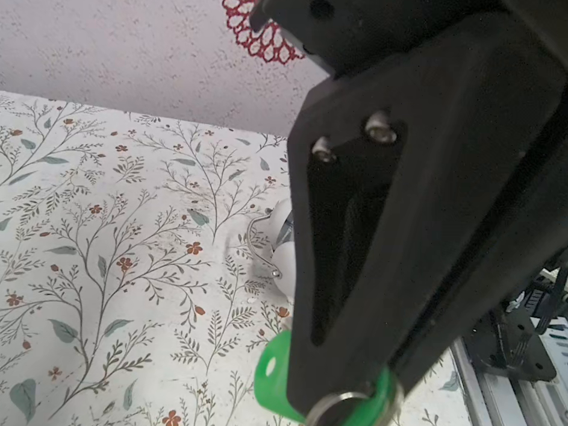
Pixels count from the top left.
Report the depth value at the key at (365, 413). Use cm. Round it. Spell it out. Eight centimetres
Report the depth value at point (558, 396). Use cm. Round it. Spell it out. Thirty-nine centimetres
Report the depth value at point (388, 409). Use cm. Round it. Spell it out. Eight centimetres
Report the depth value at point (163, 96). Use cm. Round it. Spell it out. Sixty-seven centimetres
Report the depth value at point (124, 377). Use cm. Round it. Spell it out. Thirty centimetres
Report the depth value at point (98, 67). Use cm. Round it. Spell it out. Sixty-five centimetres
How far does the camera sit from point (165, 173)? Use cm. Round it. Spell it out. Fifty-two centimetres
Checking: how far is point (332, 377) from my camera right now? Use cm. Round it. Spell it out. Nine centimetres
